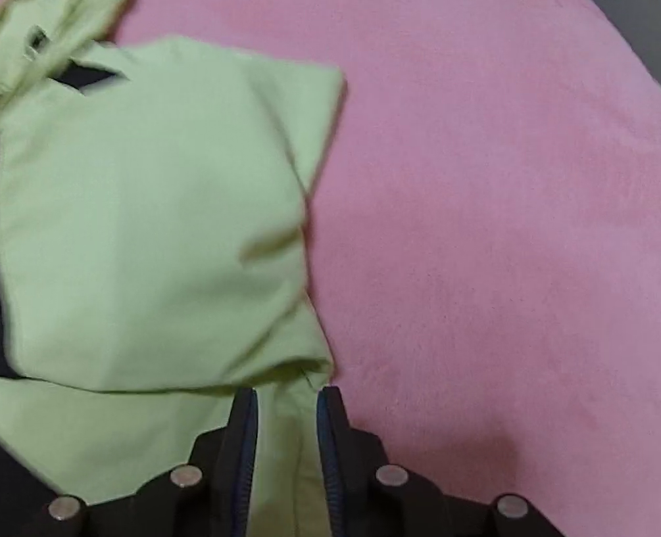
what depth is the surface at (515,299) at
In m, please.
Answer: Looks like 0.178 meters.
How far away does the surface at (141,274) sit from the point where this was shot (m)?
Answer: 0.176 meters or so.
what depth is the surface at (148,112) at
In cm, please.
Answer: Around 22.1 centimeters.
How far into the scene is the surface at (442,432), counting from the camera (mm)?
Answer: About 152 millimeters from the camera.
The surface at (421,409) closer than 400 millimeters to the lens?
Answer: yes
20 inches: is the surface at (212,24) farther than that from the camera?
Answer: no
